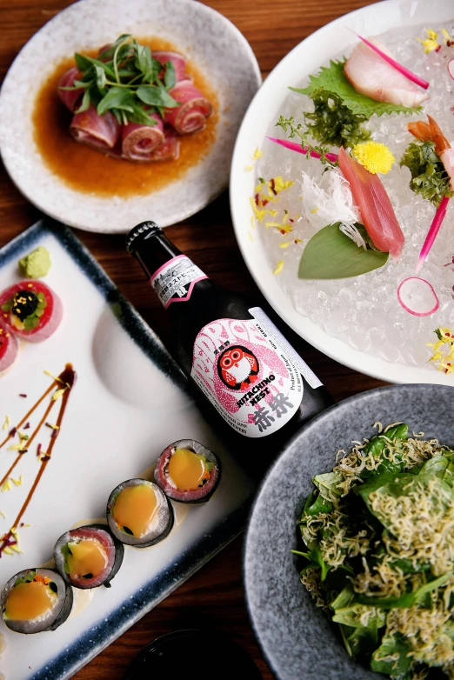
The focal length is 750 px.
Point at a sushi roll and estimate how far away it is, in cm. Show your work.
Pixel: (88, 556)
Endpoints: (54, 558), (123, 553)
Size in the image = sqrt((123 - 54)^2 + (558 - 553)^2) = 69 px
Physical size: about 4.6 cm
Depth = focal length * physical size / size in the image = 750 * 4.6 / 69 = 50.0 cm
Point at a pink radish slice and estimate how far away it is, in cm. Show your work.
Pixel: (417, 296)
Endpoints: (402, 282), (434, 312)
Size in the image = sqrt((434 - 402)^2 + (312 - 282)^2) = 44 px
Physical size: about 2.9 cm
Depth = focal length * physical size / size in the image = 750 * 2.9 / 44 = 49.4 cm
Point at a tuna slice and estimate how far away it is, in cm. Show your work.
Pixel: (372, 205)
Endpoints: (341, 146), (398, 256)
Size in the image = sqrt((398 - 341)^2 + (256 - 146)^2) = 124 px
Physical size: about 8.1 cm
Depth = focal length * physical size / size in the image = 750 * 8.1 / 124 = 49.0 cm
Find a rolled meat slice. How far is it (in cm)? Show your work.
Pixel: (188, 109)
Endpoints: (187, 134), (188, 80)
Size in the image = sqrt((188 - 187)^2 + (134 - 80)^2) = 54 px
Physical size: about 4.1 cm
Depth = focal length * physical size / size in the image = 750 * 4.1 / 54 = 56.9 cm
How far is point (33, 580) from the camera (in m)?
0.487
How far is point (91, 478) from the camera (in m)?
0.527
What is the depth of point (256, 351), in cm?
47.2
